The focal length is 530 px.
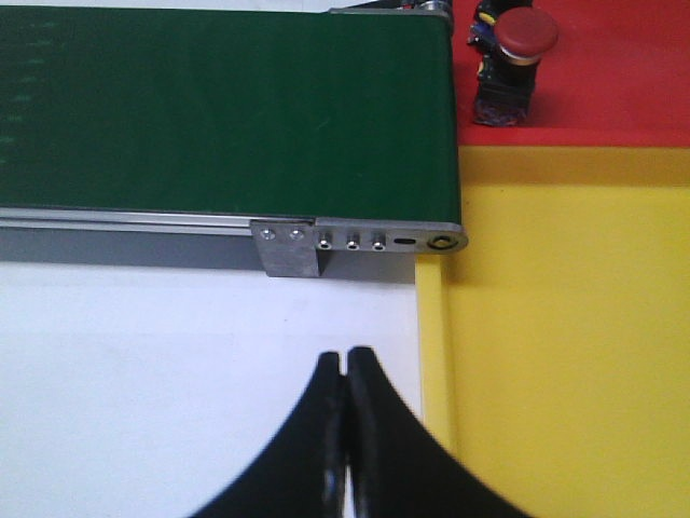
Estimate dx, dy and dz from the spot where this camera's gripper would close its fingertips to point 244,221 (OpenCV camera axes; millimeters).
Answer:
(-57, -46, 166)

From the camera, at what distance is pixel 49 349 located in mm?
326

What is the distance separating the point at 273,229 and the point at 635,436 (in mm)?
228

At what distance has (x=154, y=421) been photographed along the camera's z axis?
0.305 m

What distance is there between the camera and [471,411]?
0.299 metres

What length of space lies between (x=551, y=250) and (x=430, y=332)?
0.106 meters

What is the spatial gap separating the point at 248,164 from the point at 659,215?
0.885 ft

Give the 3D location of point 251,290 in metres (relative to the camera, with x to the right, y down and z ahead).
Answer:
(-0.063, 0.028, 0.342)

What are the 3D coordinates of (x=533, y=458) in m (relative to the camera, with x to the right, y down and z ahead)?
(0.100, 0.114, 0.288)

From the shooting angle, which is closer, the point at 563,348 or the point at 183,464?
the point at 183,464

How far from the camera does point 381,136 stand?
0.303 m

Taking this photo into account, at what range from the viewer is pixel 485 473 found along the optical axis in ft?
0.935

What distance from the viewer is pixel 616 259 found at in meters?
0.339

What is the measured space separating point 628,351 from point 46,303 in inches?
14.12

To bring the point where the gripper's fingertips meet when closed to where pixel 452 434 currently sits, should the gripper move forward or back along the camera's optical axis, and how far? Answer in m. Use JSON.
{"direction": "forward", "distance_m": 0.162}

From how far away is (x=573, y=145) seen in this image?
342mm

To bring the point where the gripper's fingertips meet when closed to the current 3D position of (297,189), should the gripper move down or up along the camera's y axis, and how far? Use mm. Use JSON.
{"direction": "up", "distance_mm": 64}

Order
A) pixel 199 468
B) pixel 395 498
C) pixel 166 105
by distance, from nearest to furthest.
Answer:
pixel 395 498, pixel 199 468, pixel 166 105

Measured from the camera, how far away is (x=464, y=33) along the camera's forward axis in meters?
0.434

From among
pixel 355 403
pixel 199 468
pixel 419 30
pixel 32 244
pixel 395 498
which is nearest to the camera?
pixel 395 498

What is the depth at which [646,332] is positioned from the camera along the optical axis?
317mm

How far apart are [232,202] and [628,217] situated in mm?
257

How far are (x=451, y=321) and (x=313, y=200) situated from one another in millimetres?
115

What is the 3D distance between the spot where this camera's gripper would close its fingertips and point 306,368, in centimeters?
20.6

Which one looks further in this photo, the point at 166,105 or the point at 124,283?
the point at 124,283

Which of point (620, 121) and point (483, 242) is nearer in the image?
point (483, 242)

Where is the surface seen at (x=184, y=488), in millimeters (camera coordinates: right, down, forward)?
(-89, 130, 289)
